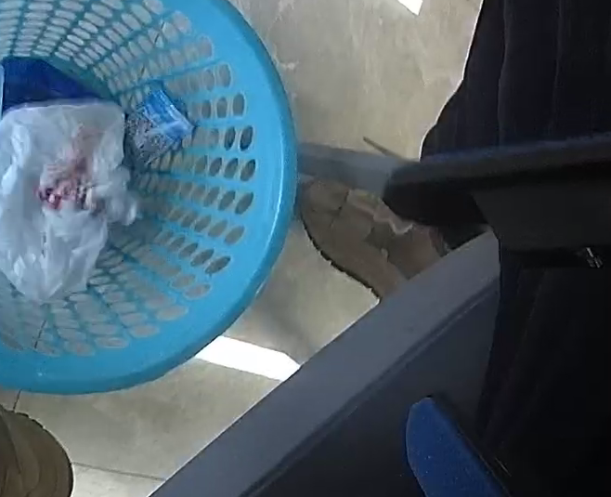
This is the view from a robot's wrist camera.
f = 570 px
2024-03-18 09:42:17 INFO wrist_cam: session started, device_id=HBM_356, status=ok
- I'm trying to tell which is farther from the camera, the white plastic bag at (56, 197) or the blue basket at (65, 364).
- the white plastic bag
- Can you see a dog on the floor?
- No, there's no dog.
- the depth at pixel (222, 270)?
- 14.7 inches
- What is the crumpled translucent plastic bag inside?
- A basket with holes in its sides
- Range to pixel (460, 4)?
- 29.9 inches
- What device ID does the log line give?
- HBM_356
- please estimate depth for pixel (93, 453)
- 22.0 inches
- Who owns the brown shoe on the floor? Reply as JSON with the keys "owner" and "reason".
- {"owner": null, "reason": "can't tell from the photo"}
